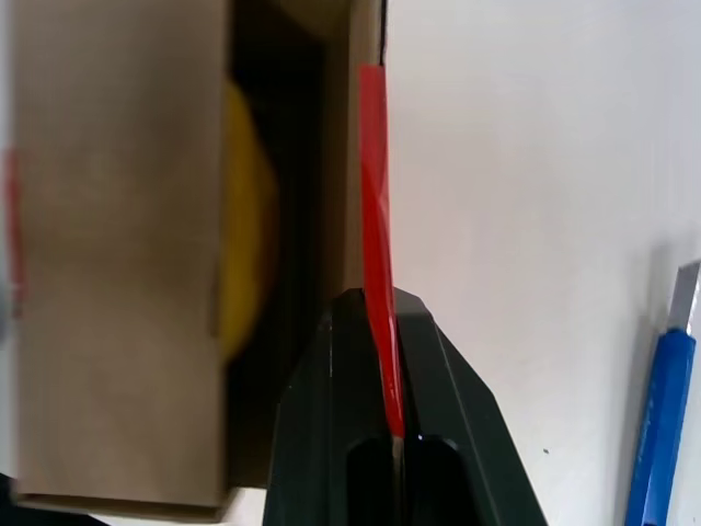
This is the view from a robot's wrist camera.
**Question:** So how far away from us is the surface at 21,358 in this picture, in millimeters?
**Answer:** around 91 mm

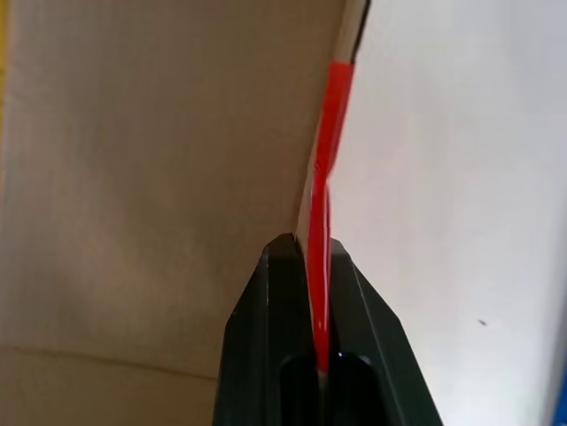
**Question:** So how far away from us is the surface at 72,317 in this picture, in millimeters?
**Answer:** around 138 mm

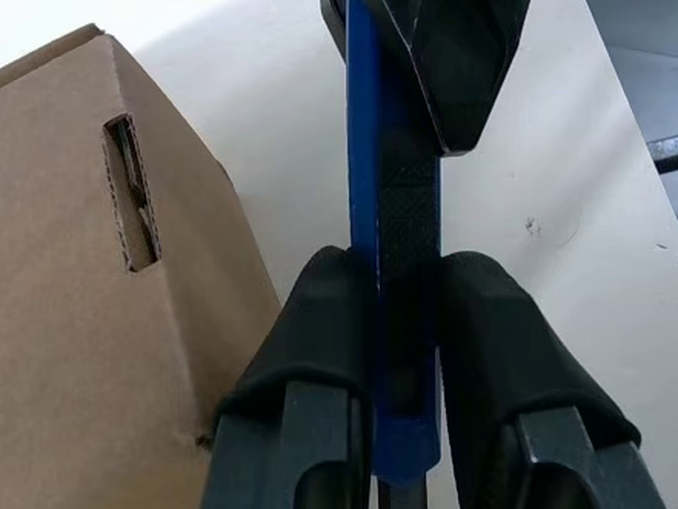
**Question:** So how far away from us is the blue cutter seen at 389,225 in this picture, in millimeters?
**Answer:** around 90 mm

